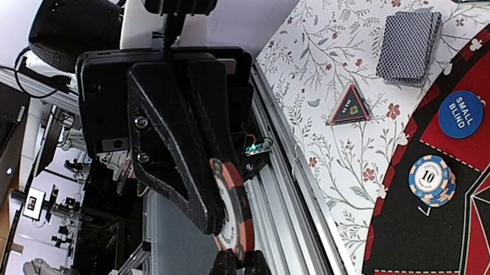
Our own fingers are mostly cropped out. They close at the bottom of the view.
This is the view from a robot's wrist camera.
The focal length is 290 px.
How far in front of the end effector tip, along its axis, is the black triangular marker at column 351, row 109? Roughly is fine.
around 10 in

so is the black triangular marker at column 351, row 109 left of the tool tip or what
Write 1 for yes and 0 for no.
0

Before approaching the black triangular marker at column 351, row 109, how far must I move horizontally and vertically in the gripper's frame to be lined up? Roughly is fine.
6 in right, then 2 in down

